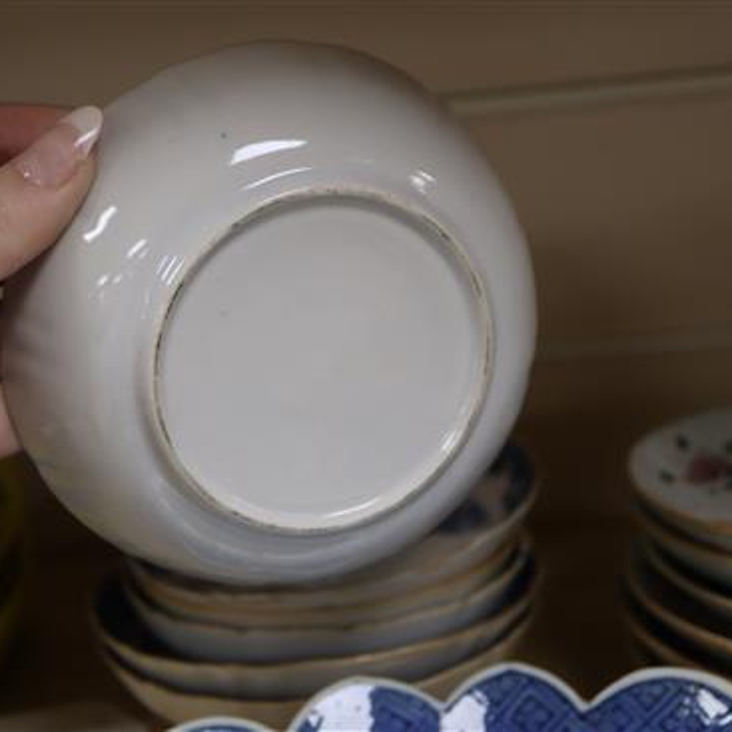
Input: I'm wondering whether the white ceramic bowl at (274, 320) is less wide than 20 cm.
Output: yes
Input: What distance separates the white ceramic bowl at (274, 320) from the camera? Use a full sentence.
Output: The estimated depth of the white ceramic bowl at (274, 320) from the camera is 45.1 cm.
